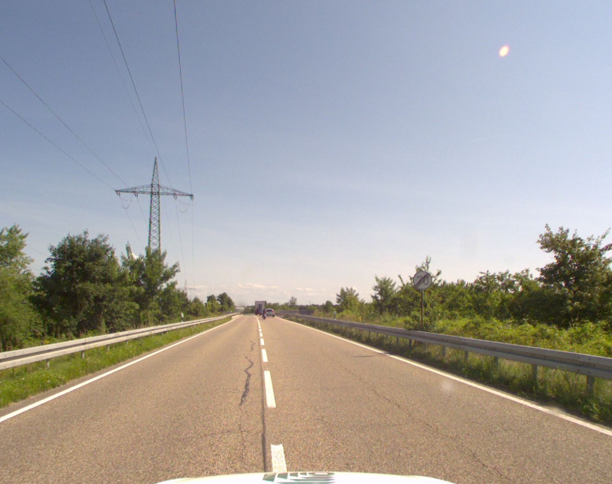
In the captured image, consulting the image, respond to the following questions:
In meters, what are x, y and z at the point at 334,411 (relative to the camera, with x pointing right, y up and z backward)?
(0.41, -2.46, -6.18)

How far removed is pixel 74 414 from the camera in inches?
239

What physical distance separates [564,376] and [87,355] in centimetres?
1101

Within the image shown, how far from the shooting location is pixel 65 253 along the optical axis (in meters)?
28.3

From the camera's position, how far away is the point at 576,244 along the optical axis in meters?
19.1

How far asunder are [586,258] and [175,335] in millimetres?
18462

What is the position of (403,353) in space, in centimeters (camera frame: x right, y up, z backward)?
(301, -343, -1342)

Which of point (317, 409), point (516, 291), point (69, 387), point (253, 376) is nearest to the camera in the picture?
point (317, 409)

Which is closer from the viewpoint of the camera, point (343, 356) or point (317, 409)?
point (317, 409)

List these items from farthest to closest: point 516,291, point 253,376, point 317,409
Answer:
1. point 516,291
2. point 253,376
3. point 317,409

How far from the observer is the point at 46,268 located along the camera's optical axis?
101 feet

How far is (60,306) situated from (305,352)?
23353 millimetres

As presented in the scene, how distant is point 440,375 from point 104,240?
2767cm

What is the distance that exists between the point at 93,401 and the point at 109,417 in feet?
4.47

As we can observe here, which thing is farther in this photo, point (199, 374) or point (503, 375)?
point (199, 374)

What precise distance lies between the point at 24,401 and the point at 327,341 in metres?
14.1

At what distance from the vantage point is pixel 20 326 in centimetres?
2167

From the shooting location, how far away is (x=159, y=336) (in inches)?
814

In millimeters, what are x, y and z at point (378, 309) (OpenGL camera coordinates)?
(6482, -6064, -39136)

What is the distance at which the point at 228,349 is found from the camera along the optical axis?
1645 cm

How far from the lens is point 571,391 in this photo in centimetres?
655

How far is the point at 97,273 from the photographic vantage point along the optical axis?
95.3 ft

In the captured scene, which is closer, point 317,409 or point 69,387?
point 317,409
